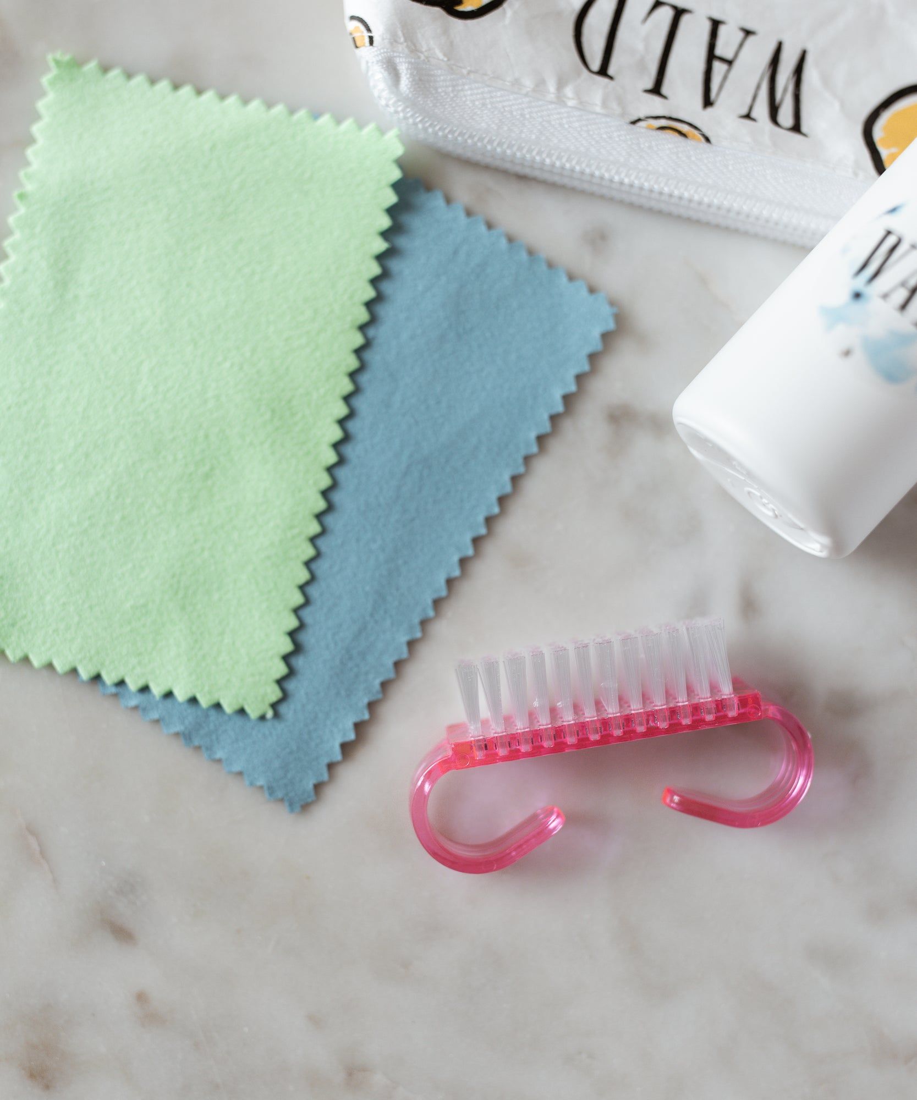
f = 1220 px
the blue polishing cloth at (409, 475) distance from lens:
8.1 in
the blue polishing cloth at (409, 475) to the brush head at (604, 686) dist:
1.9 in
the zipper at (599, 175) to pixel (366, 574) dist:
3.0 in
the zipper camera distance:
7.9 in
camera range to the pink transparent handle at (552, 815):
7.8 in
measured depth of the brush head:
7.6 in
